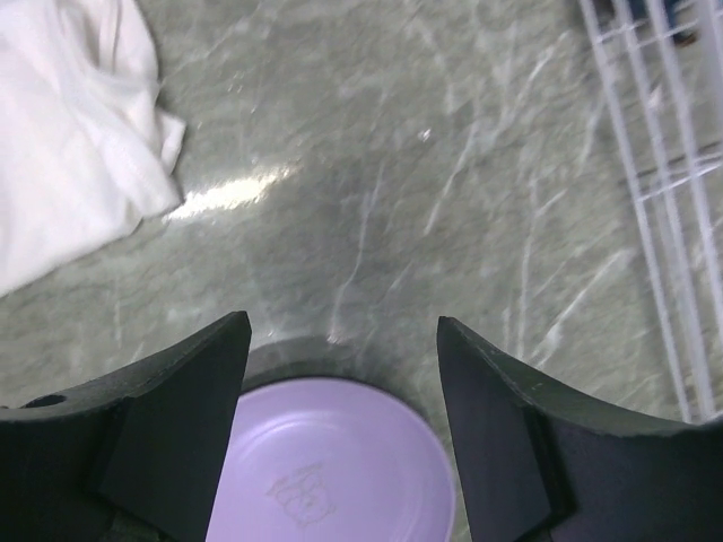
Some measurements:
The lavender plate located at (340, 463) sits 12.4 inches from the camera.
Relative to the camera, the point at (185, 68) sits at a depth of 10.5 inches.
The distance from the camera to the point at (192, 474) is 4.0 inches.
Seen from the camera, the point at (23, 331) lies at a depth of 10.9 inches.
